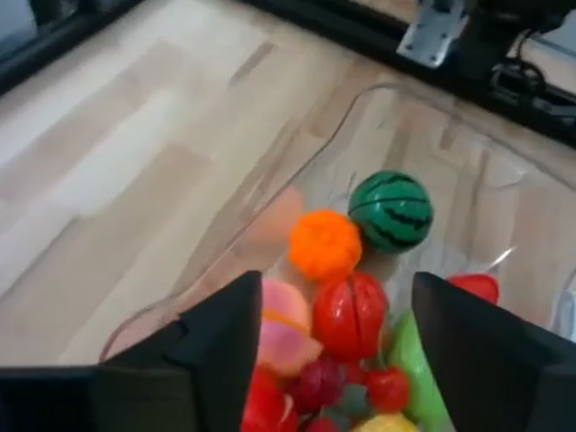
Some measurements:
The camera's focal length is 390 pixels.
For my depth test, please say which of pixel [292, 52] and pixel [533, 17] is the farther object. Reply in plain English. My answer is pixel [292, 52].
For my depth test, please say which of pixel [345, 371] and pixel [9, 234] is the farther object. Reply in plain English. My answer is pixel [9, 234].
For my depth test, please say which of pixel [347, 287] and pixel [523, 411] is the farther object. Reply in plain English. My answer is pixel [347, 287].
